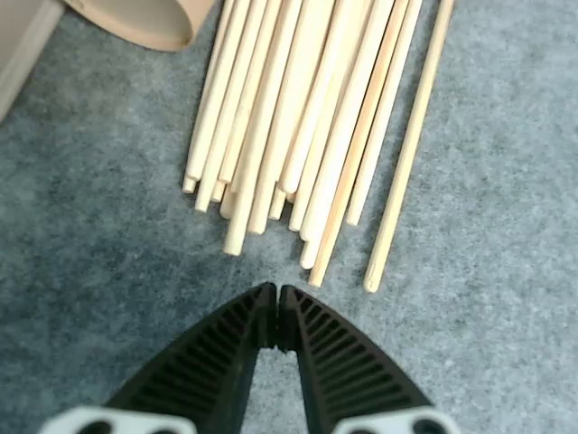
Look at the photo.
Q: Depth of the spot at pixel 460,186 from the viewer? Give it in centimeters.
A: 17
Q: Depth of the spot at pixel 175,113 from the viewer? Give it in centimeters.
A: 15
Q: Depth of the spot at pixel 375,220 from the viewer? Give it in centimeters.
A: 16
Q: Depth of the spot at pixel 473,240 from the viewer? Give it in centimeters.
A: 16
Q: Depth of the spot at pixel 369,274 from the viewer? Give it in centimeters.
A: 15
